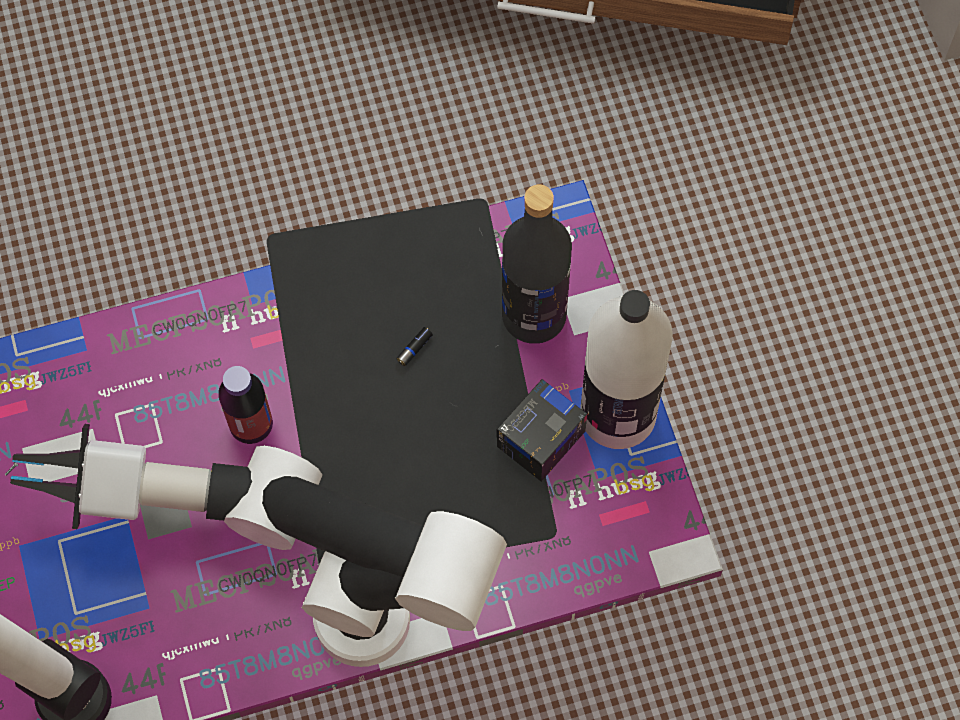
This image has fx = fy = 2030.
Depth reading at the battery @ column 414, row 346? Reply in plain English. Looks like 7.7 feet.
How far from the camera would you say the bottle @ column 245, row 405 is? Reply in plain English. Around 7.3 feet.
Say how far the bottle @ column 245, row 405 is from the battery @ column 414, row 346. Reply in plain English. Close to 0.8 feet.
